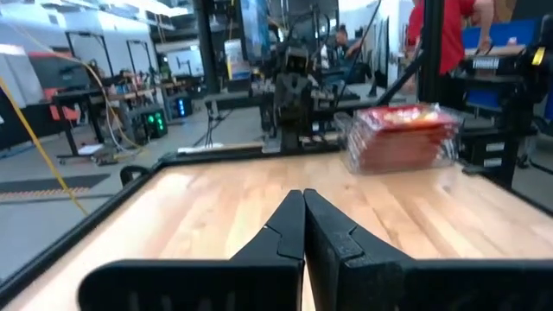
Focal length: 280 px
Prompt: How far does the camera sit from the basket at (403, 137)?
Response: ~56.1 cm

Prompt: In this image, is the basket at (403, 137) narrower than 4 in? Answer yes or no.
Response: no

